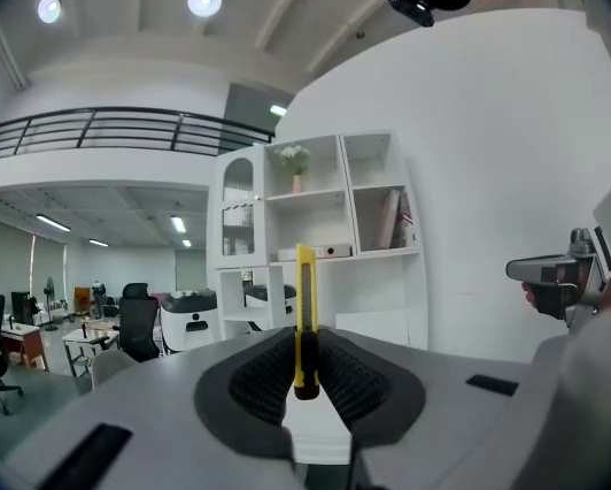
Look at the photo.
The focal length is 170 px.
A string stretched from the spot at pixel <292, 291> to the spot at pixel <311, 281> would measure 1.67 meters.
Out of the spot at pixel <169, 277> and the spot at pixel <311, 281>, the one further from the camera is the spot at pixel <169, 277>.
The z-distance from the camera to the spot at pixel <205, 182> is 1.99 meters.
